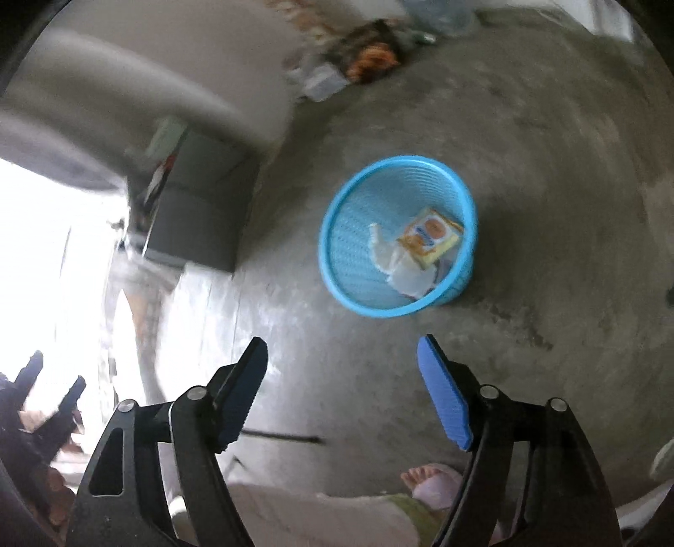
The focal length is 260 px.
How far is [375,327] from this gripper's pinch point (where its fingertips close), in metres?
0.48

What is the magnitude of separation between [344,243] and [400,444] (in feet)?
1.50

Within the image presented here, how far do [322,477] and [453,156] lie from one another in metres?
0.93

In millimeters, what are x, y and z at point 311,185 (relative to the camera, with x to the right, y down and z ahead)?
(-113, -324, 860)

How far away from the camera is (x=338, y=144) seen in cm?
82.9

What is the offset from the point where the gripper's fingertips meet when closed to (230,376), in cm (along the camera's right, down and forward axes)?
(-4.4, 0.0, -4.3)

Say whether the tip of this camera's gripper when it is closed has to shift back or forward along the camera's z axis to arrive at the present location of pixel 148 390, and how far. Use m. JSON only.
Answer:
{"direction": "forward", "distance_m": 0.147}

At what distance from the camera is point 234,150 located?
98.2 cm

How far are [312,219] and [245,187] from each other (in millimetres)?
456

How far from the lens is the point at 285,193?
3.095 ft

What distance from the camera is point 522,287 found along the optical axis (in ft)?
1.39

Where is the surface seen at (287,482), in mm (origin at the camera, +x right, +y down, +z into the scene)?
(-181, 664, 638)

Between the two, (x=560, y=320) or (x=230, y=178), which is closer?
(x=560, y=320)

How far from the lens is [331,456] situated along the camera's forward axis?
577mm

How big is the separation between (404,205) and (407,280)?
139 mm

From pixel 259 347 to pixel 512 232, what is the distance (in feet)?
1.75

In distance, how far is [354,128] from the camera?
0.80 meters

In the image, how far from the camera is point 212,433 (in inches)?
2.45

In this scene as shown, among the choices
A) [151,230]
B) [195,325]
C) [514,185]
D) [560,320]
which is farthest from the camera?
[195,325]

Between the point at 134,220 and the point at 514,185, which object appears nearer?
the point at 514,185

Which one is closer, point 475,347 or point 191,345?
point 475,347

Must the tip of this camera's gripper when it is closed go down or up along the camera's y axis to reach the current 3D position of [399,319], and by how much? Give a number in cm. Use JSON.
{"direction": "down", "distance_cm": 5.5}

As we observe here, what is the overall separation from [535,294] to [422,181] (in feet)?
1.01

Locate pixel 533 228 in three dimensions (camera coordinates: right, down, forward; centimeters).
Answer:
(39.3, -10.4, 42.3)

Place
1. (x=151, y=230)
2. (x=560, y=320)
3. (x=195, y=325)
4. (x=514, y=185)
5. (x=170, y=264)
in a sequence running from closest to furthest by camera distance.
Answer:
(x=560, y=320)
(x=514, y=185)
(x=151, y=230)
(x=170, y=264)
(x=195, y=325)

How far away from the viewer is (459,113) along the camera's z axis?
1.867 feet

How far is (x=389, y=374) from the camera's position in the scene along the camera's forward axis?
1.816 feet
